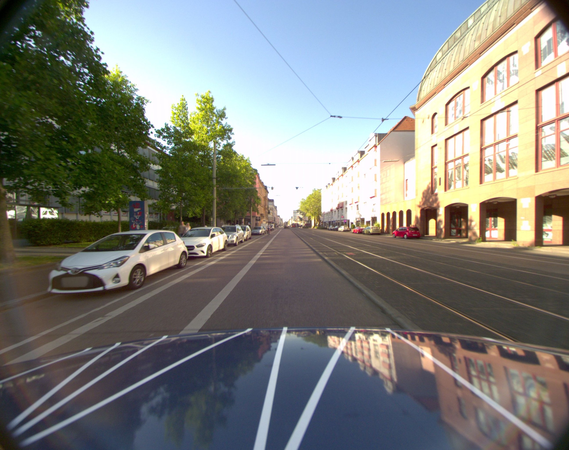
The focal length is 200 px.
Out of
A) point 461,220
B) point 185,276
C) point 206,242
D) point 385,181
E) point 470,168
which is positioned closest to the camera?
point 185,276

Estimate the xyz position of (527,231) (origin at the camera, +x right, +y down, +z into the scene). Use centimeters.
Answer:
(1637, 26, 1351)

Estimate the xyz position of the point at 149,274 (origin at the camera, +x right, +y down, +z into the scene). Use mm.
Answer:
(-3887, 1350, 5690)

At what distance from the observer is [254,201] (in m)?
44.4

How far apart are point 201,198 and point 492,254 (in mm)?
24475

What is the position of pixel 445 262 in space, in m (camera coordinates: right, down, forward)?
(9.25, 2.02, 11.54)

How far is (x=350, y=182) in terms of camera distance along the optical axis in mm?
49751

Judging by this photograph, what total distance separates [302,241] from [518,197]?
65.7 feet

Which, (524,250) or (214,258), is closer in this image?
(214,258)

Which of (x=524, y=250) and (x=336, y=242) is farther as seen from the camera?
(x=336, y=242)

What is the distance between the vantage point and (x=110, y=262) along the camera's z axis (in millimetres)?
4876

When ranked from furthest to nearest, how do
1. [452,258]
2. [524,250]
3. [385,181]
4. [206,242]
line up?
[385,181], [524,250], [452,258], [206,242]

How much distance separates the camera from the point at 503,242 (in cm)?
1783

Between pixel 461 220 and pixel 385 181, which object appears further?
pixel 385 181

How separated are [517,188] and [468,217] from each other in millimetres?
8126

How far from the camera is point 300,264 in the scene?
11.0 metres

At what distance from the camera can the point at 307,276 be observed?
840 cm

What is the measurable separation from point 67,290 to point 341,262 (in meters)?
10.4

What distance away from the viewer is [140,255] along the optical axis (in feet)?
18.1

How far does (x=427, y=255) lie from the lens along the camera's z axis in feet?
46.5

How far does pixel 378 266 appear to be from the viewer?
977 cm

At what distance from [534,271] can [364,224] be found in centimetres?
3895

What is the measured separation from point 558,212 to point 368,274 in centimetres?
1746
